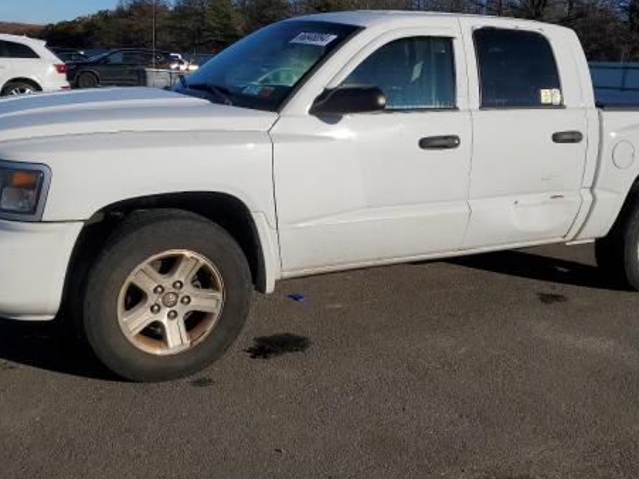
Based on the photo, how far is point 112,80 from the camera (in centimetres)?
2385

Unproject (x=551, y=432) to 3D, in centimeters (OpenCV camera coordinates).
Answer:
(104, 87, 335)

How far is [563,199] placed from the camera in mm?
4767

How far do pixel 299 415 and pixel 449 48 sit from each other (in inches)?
90.3

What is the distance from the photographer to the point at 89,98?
404 centimetres

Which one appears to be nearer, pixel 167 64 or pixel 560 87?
pixel 560 87

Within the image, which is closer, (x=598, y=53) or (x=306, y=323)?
(x=306, y=323)

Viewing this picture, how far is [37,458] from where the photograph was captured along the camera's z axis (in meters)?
3.00

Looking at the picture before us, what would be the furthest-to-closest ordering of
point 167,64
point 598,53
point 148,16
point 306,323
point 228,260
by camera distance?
point 148,16, point 598,53, point 167,64, point 306,323, point 228,260

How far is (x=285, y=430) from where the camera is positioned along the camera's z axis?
3287 mm

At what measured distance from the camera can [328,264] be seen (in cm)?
403

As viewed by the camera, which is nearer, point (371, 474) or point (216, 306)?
point (371, 474)

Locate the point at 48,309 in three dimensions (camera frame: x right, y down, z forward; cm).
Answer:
(-121, 31, 334)

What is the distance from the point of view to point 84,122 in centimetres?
344

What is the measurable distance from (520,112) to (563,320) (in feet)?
4.46

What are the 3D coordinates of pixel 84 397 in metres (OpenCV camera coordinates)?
(-1.09, 0.73, 3.49)

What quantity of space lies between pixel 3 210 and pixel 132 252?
576mm

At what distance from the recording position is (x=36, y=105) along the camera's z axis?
150 inches

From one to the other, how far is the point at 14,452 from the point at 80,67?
2241 cm

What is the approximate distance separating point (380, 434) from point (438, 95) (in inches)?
79.0

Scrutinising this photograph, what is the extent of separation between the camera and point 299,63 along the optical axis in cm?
410

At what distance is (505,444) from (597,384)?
90 cm

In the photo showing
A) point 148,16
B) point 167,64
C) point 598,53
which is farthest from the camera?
point 148,16
